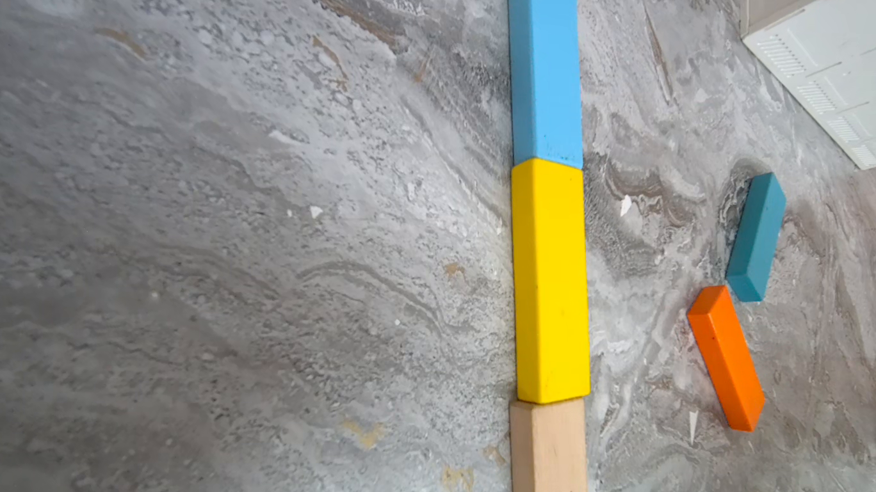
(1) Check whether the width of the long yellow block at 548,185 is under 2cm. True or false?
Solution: false
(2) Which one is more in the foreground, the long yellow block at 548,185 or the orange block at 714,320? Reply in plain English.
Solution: Weighing the long yellow block at 548,185 against the orange block at 714,320 for camera distance, the nearer is the long yellow block.
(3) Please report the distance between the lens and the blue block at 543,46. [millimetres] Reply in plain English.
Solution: The camera is separated from the blue block at 543,46 by 173mm.
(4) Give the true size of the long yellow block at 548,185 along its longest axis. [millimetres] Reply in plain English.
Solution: The longest visible dimension of the long yellow block at 548,185 is 89mm.
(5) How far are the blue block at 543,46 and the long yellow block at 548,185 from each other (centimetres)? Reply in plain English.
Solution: The direct distance between the blue block at 543,46 and the long yellow block at 548,185 works out to 5.3cm.
